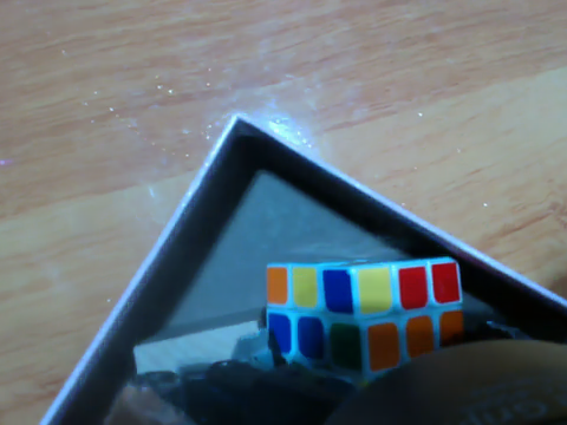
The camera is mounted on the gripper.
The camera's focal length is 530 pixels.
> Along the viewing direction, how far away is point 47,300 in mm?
It's 267 millimetres away.
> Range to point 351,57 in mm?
The camera is 270 millimetres from point 351,57.
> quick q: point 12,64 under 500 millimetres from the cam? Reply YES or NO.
YES
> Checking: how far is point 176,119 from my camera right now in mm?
About 270 millimetres.
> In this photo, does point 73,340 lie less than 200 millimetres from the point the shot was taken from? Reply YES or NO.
NO
